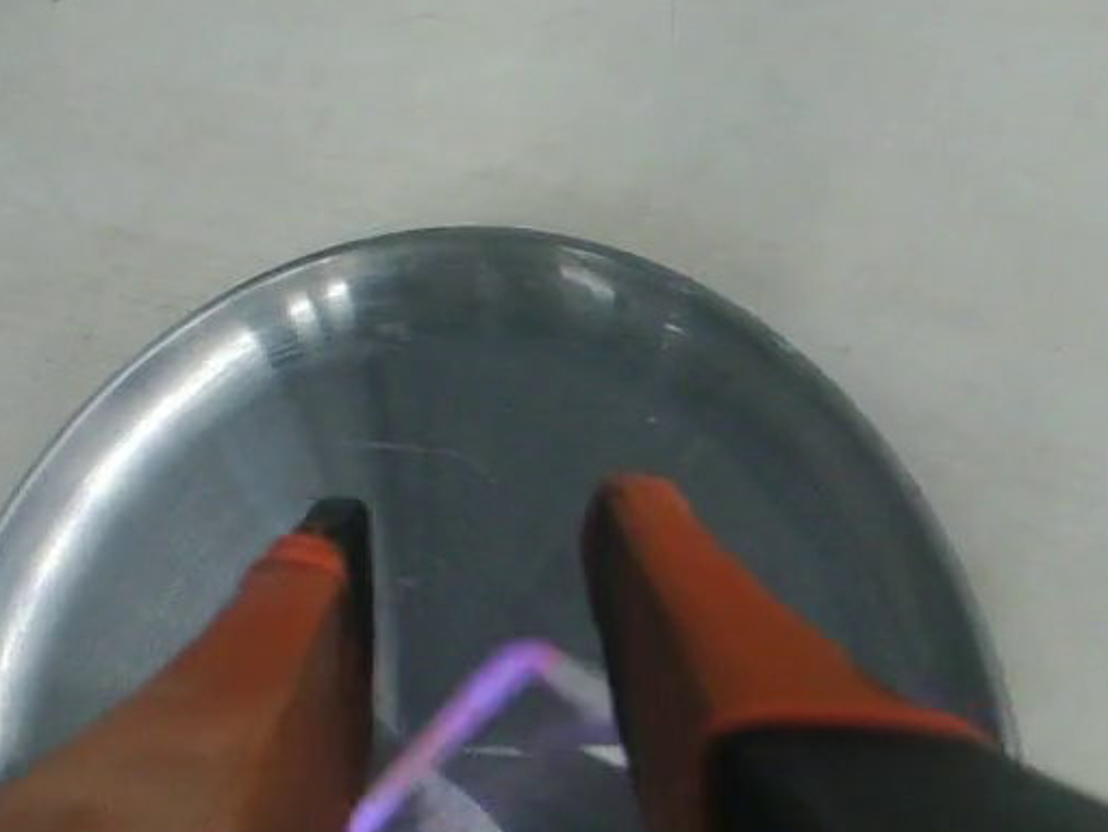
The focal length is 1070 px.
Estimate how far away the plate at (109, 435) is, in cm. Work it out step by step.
Real span ≈ 12.0 cm
Edge pixels: (398, 234), (444, 694)
Span in the image = √((444 − 398)² + (694 − 234)²) = 462 px
Depth = focal length × real span ÷ span in the image = 1070 × 12.0 ÷ 462 = 27.8 cm
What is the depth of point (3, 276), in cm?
36.2
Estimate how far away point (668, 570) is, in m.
0.098
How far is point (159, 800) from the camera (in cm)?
6.3
